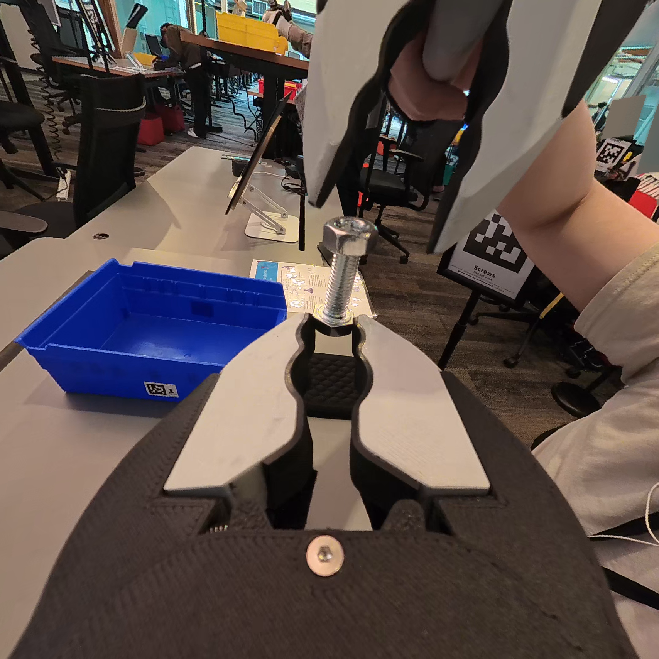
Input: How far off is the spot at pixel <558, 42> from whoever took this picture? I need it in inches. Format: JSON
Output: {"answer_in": 3.8}
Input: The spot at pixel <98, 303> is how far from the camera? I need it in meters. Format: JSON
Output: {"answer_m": 0.489}
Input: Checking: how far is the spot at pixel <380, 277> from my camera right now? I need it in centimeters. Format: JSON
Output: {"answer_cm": 235.6}
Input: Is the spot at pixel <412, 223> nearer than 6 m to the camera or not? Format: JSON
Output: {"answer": true}
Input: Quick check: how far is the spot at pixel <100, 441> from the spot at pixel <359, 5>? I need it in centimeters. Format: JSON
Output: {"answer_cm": 47.5}
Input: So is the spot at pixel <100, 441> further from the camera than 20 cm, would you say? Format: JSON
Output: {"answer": true}
